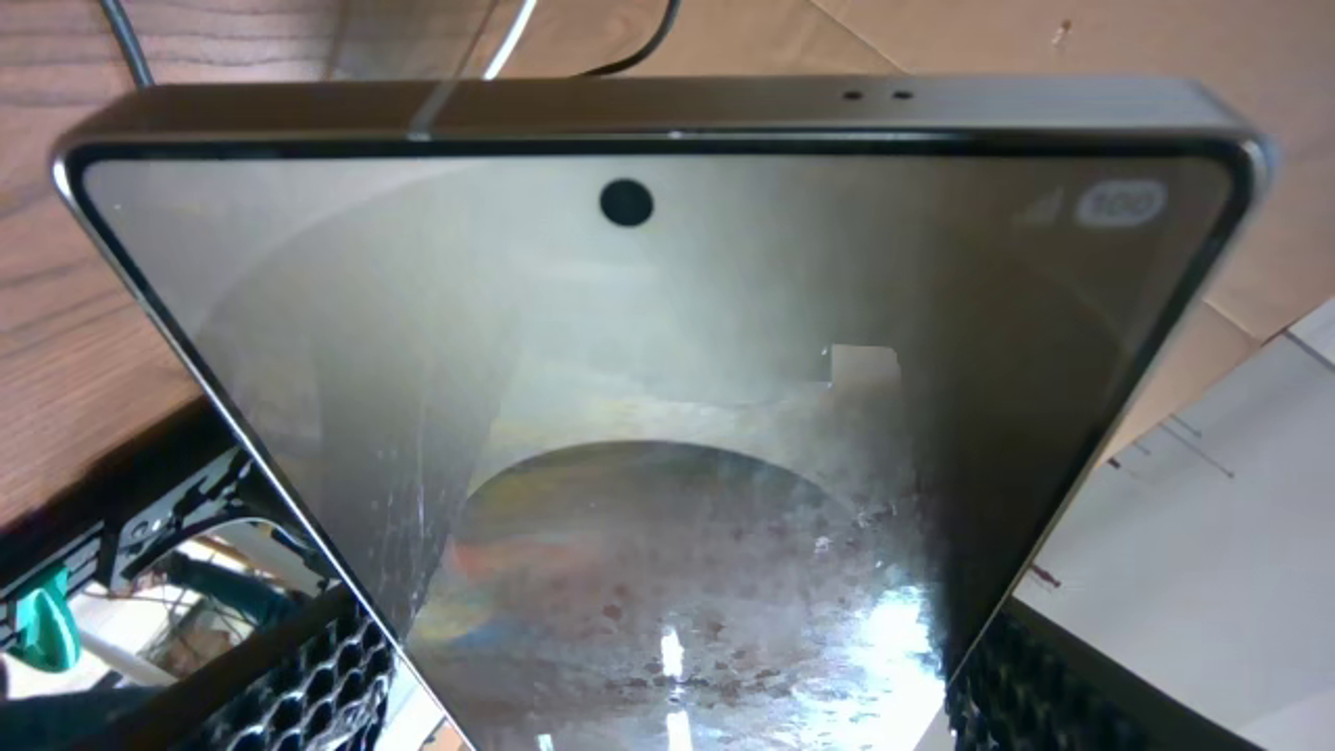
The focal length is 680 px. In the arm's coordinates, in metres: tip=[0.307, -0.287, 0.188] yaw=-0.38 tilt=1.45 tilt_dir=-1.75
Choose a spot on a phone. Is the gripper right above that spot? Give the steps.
Phone: at (670, 353)
Spot straight below the gripper: (666, 616)
Offset right in the picture: about 0.037 m
Offset up in the picture: about 0.027 m
Picture right, in the arm's axes = (cos(yaw), sin(yaw)) = (cos(-0.38), sin(-0.38)) = (0.929, -0.371)
Picture up, in the arm's axes = (-sin(yaw), cos(yaw)) = (0.371, 0.929)
Move = offset right * picture right + offset up * picture up = 0.037 * (0.929, -0.371) + 0.027 * (0.371, 0.929) = (0.044, 0.011) m
Target = tip + move = (0.307, -0.287) + (0.044, 0.011) = (0.351, -0.276) m
Distance to move = sqrt(0.044^2 + 0.011^2) = 0.045 m
Lined up (within 0.02 m)? 0.045 >= 0.02, so no
